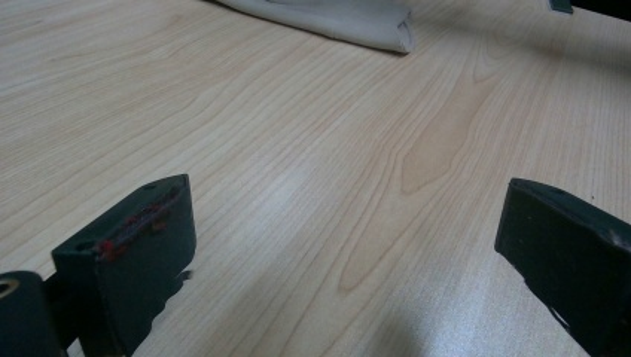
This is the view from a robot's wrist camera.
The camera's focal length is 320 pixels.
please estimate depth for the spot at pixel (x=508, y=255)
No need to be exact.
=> Around 9 centimetres
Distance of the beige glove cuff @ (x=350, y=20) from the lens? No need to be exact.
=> Around 26 centimetres
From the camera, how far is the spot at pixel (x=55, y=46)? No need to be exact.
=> Around 21 centimetres
